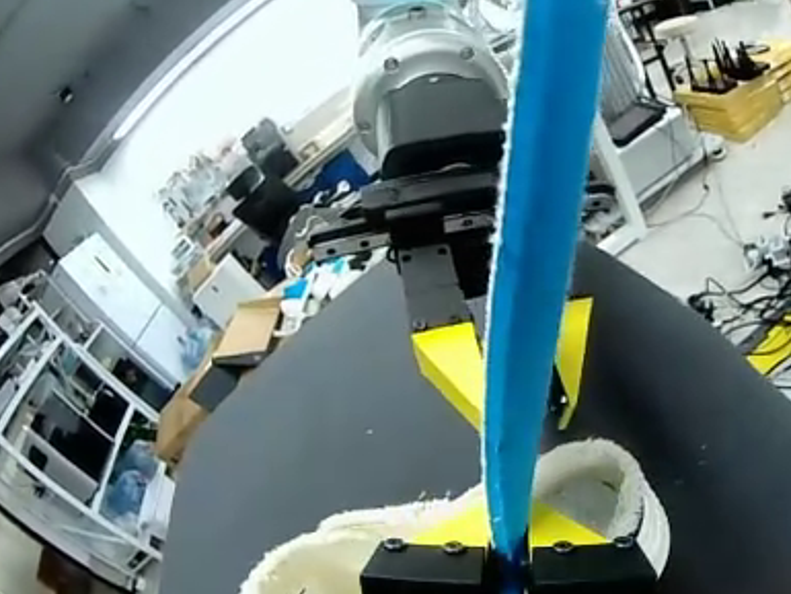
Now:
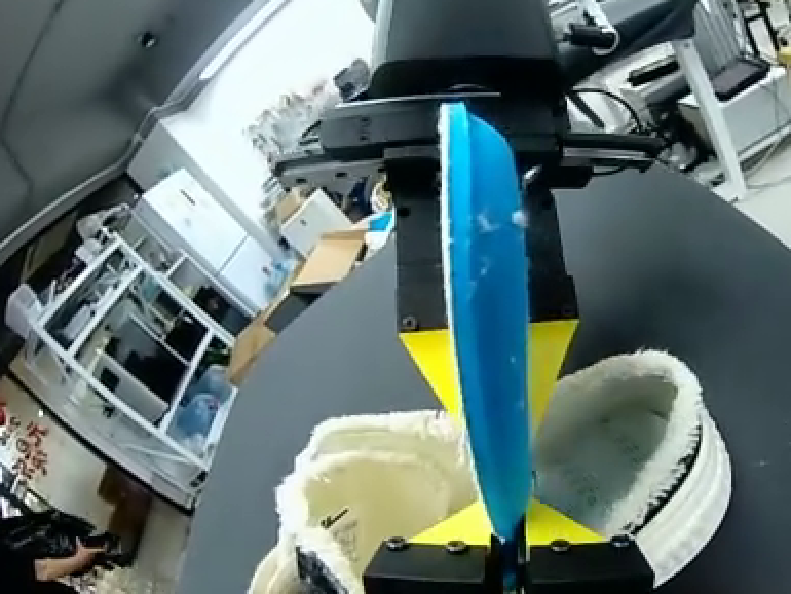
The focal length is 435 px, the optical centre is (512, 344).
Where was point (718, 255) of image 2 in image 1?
[624, 316]
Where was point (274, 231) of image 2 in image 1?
[186, 299]
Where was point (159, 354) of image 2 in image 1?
[82, 430]
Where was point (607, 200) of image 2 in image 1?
hidden
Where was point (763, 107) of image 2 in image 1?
[660, 148]
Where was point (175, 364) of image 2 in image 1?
[100, 441]
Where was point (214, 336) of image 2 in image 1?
[136, 410]
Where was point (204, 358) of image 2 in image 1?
[127, 434]
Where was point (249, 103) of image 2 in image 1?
[160, 165]
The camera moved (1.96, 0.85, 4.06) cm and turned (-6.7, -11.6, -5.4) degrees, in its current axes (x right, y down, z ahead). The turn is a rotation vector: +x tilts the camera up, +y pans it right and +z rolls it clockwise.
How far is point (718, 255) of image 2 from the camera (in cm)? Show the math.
In image 1: (624, 316)
Lens distortion: too large to triangulate
Depth by eye ≈ 22.6 cm
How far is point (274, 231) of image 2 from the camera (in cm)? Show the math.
In image 1: (186, 299)
Lens distortion: too large to triangulate
Depth by eye ≈ 415.0 cm
